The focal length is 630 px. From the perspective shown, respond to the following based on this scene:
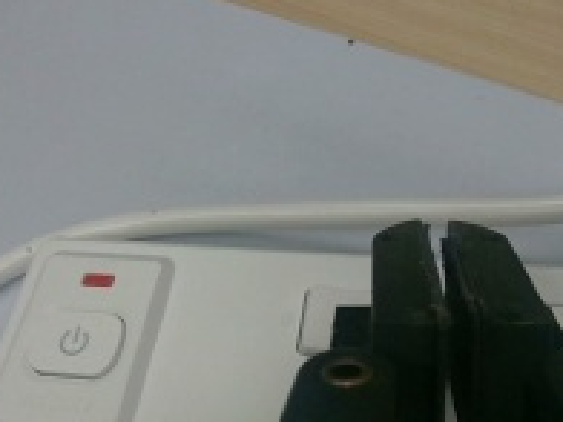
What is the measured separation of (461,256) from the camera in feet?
0.286

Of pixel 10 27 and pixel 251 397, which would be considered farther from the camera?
pixel 10 27

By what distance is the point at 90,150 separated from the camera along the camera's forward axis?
0.636 ft

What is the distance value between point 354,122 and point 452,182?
35 millimetres

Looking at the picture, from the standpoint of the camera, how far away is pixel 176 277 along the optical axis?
0.135 meters

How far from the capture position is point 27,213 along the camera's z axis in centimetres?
18.5

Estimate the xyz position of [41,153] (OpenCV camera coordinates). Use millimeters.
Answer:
(-69, -17, 197)

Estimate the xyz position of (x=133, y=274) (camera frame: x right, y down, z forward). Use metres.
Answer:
(-0.030, 0.013, 0.136)

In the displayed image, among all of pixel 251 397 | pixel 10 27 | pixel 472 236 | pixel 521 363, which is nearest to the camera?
pixel 521 363

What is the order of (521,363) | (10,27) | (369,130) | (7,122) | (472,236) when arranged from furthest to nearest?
(10,27), (7,122), (369,130), (472,236), (521,363)

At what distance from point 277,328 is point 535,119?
0.101m

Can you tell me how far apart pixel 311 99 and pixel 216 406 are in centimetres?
10.3

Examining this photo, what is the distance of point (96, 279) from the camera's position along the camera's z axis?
0.137 m

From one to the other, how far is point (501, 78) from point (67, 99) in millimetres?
141

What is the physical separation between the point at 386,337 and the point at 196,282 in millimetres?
66

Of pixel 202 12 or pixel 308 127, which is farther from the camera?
pixel 202 12

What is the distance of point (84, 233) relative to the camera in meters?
0.167

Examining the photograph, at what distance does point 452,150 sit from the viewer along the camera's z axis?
0.561ft

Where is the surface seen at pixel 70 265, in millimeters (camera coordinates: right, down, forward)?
(-44, 12, 140)

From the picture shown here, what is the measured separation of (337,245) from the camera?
0.158 meters

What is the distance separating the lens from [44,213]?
0.603 ft

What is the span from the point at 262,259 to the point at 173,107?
0.082m

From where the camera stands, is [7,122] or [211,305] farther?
[7,122]
